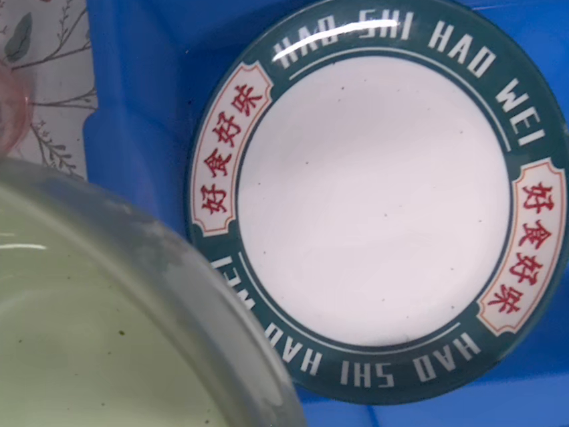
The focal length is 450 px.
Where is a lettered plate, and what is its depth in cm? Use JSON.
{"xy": [380, 181], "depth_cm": 25.0}
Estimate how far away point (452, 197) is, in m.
0.249
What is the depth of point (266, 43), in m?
0.235
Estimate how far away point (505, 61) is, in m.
0.233
